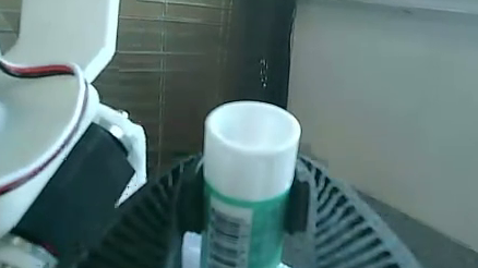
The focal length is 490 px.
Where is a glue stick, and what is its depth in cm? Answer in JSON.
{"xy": [248, 195], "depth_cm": 10.7}
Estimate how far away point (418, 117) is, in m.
0.55
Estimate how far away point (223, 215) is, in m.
0.11
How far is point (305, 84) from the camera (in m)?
0.70
